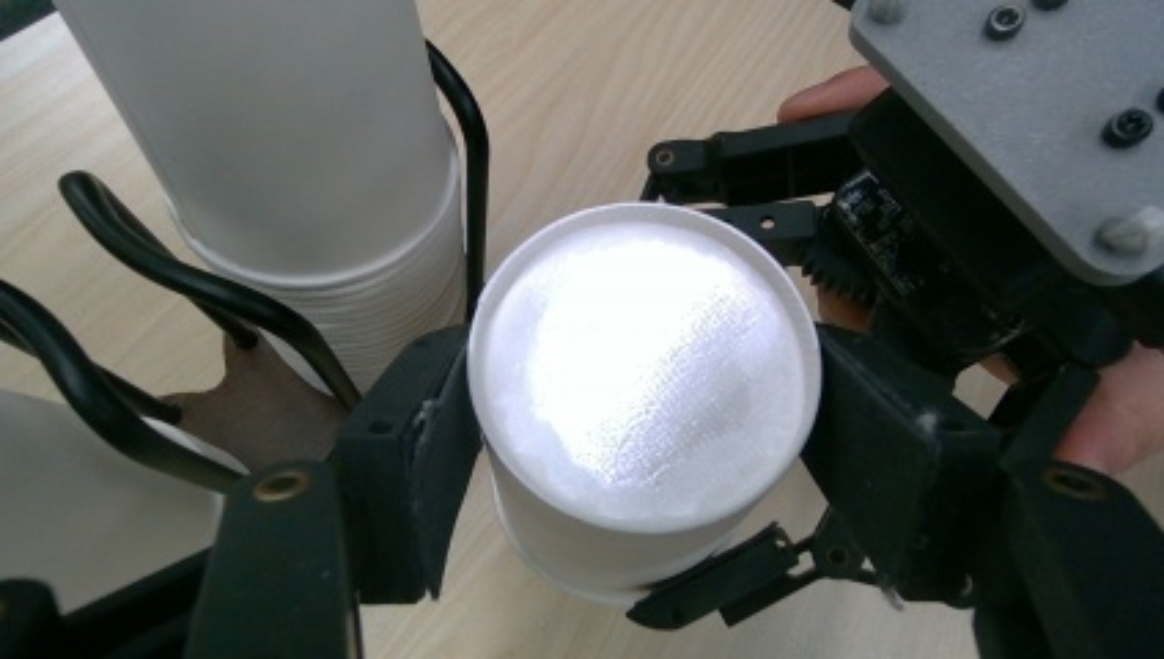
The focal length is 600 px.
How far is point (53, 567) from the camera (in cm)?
11.7
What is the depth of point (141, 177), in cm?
27.2
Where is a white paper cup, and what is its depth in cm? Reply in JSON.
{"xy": [643, 358], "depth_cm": 8.4}
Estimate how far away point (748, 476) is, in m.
0.077
